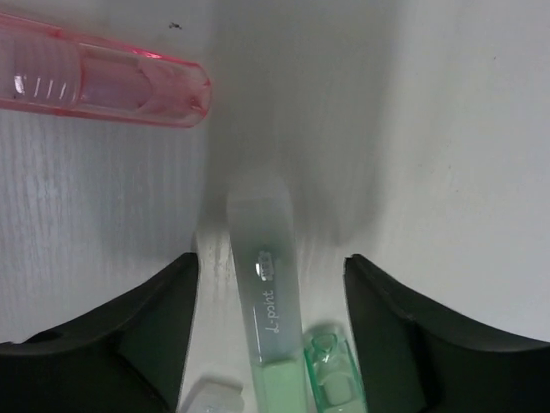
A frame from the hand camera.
### How far away does the spot at pixel (179, 276) sit from the point where this was shot, in centimetres?
11.7

### How far away does the green marker seen at (270, 349) sit from the point where this was shot, in centimetres?
16.5

### How far away does the spot at pixel (371, 330) sit from the point where this was shot, in centimetres?
10.6

